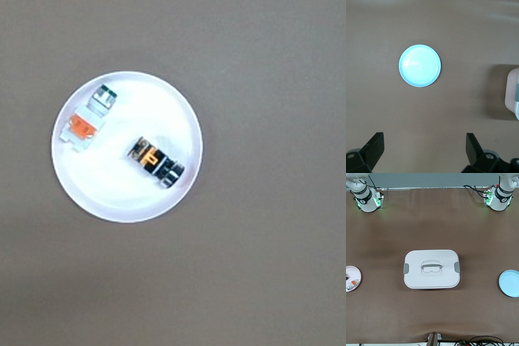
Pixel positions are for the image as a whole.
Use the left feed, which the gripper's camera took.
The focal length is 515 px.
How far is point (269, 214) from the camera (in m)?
0.65
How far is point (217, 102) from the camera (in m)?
0.64
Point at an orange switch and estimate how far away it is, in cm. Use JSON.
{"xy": [154, 160], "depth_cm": 61.7}
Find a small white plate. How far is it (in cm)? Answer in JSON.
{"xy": [121, 192], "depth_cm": 65.3}
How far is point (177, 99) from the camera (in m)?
0.63
